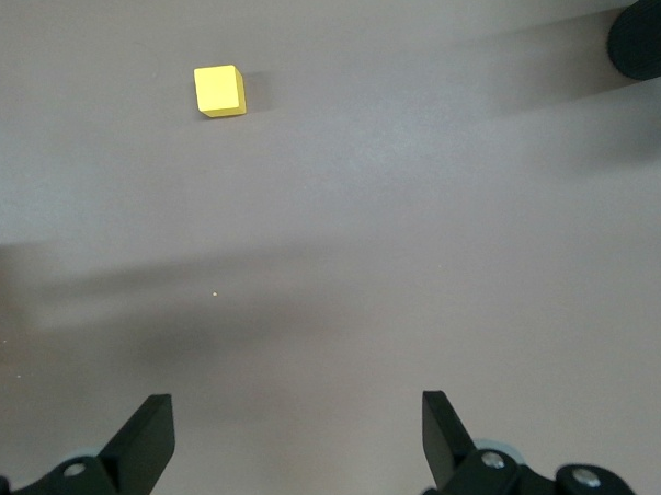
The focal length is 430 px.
The spot at pixel column 227, row 14 appears at a camera distance of 540 mm.
The spot at pixel column 310, row 64 and the spot at pixel column 312, row 323 are 348 mm apart.
As the crow flies, the spot at pixel column 464, row 344 to the spot at pixel column 485, row 340 is 30 mm.
The spot at pixel column 464, row 344 appears at a camera distance of 598 mm.
By my estimate, the spot at pixel column 312, row 323 is 595 mm from the camera.
From the lens, the spot at pixel column 485, row 340 is about 597 mm away.
